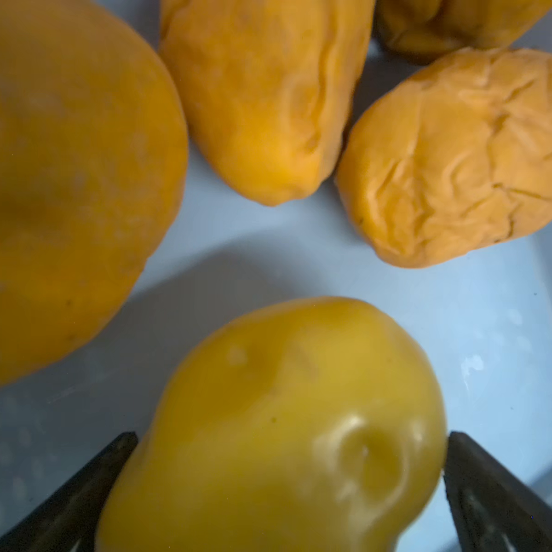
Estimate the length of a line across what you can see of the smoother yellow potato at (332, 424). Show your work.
Real span ~ 6.8 cm
Edges: (151, 424), (445, 424)
Apparent span = 445 - 151 = 294 px
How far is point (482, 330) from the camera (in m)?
0.133
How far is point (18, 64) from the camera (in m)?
0.049
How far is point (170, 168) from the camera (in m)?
0.068
